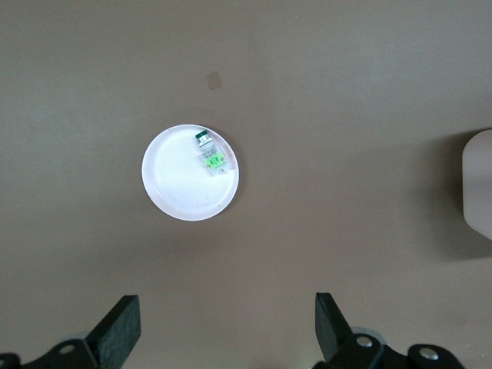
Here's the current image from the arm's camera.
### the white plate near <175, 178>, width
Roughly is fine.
7 inches.

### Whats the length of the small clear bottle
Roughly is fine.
3 inches.

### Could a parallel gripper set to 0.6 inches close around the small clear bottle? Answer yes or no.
No.

